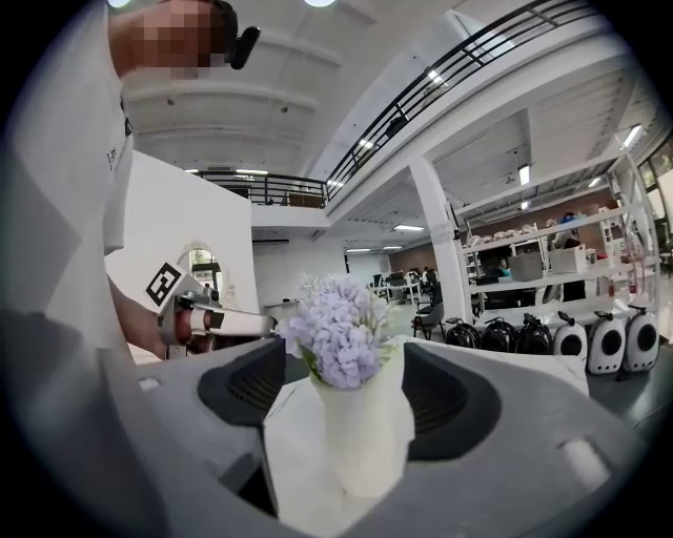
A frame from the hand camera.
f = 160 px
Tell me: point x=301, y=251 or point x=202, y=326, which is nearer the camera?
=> point x=202, y=326
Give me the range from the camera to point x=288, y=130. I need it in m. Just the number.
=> 4.31
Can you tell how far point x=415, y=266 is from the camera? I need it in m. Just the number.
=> 5.45
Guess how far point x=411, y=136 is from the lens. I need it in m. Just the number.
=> 1.55
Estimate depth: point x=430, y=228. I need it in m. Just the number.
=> 1.63
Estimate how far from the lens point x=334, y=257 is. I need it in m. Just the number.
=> 5.05
